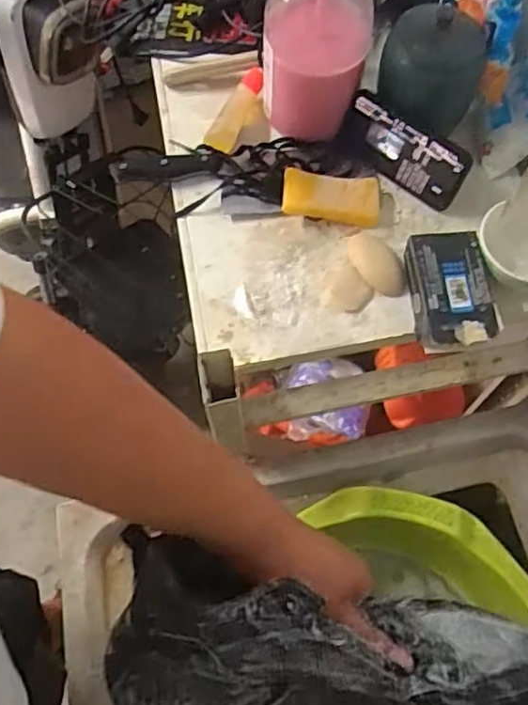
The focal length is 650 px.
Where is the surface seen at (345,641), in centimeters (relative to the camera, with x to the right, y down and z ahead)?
(5.0, 17.5, 41.3)

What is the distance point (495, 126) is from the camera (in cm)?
70.0

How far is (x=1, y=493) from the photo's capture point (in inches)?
56.72

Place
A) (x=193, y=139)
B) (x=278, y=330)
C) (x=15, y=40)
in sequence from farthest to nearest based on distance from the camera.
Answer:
(x=15, y=40), (x=193, y=139), (x=278, y=330)

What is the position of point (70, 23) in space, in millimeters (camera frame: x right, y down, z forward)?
(-273, -464, 884)

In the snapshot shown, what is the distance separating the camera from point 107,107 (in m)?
1.097

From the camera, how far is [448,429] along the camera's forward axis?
0.736 metres

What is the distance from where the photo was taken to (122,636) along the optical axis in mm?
462

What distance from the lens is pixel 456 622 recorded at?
451 millimetres

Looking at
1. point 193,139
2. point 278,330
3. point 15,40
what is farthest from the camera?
point 15,40

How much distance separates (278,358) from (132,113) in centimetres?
66.0

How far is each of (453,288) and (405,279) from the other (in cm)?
5.6

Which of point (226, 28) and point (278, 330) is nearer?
point (278, 330)

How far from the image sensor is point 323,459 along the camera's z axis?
0.739 meters

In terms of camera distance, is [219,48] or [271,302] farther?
[219,48]

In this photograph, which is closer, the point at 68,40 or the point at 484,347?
the point at 484,347

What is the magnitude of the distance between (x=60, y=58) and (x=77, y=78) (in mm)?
40

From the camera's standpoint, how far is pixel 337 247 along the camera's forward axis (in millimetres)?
686

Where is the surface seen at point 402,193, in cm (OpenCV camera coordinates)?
(15.6, -17.9, 70.6)

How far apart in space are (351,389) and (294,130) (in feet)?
1.063

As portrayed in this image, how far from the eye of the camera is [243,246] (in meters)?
0.693

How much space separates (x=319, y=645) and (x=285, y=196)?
0.439m

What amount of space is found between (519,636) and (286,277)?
38.4 cm
